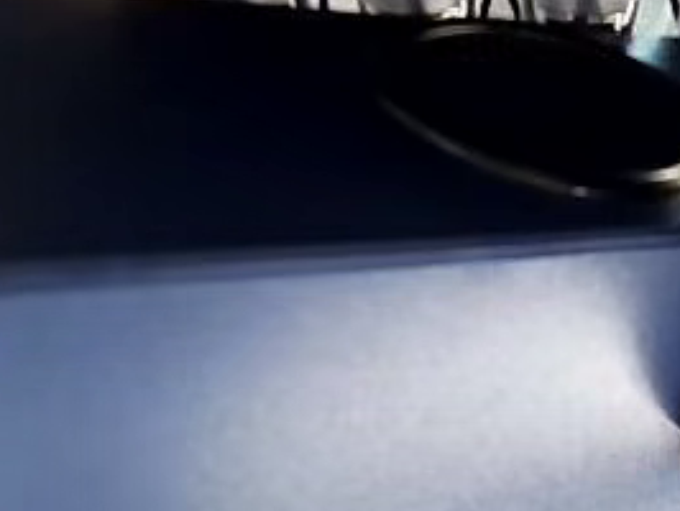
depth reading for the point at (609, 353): 7.5 centimetres
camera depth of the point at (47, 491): 7.0 centimetres
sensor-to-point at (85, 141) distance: 7.2 centimetres
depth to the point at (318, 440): 7.3 centimetres
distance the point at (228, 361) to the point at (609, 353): 3.7 centimetres
